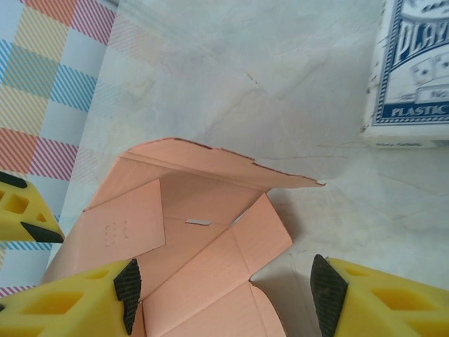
Query: To place the blue-white card pack located at column 407, row 105 at the paper box located at column 183, row 206, which direction across the image would it travel, left or right? Format: JSON
Result: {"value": "left"}
Query: On the screen, to get to the paper box located at column 183, row 206, which vertical direction does the blue-white card pack located at column 407, row 105 need to take? Format: JSON
Result: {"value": "down"}
